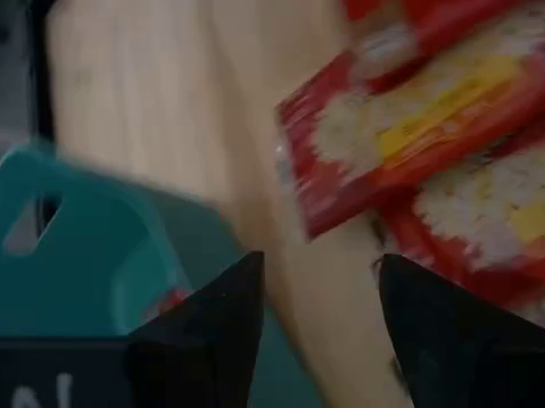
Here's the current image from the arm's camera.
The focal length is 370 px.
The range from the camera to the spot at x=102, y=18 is 0.392 m.
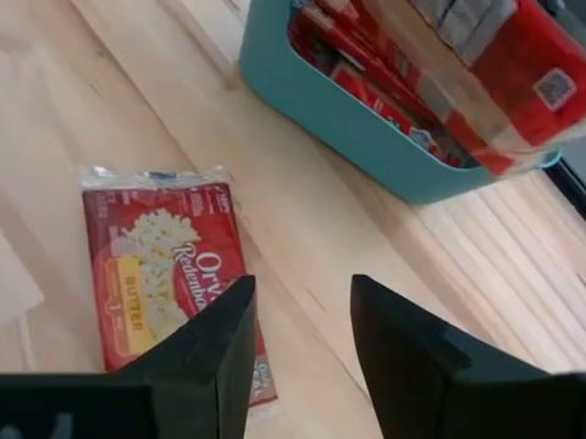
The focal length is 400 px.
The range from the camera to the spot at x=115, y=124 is 0.296 m.
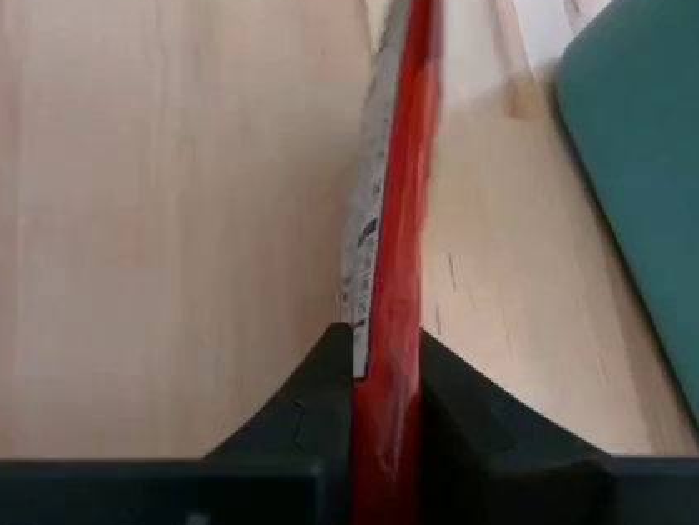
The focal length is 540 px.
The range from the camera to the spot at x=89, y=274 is 0.142 m.
